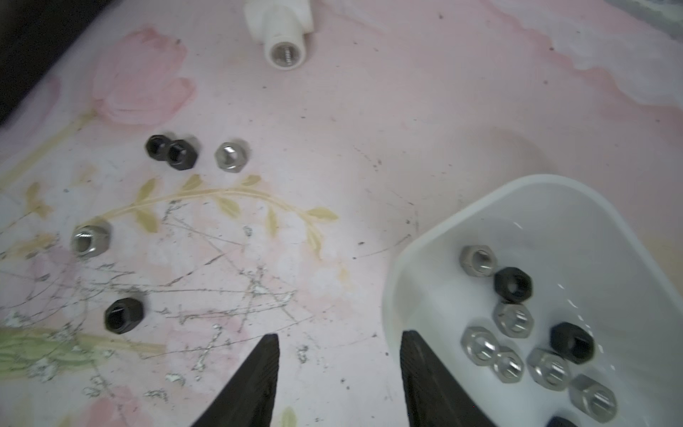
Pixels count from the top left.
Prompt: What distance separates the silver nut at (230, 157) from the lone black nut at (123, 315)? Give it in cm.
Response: around 15.8 centimetres

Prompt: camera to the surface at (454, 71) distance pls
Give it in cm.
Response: around 24.6 centimetres

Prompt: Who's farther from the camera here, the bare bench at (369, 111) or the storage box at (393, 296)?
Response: the bare bench

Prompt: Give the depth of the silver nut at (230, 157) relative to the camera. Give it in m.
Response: around 0.233 metres

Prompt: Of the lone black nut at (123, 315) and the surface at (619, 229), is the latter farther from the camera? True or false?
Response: false

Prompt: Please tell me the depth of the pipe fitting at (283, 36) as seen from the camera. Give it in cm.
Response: around 22.8 centimetres

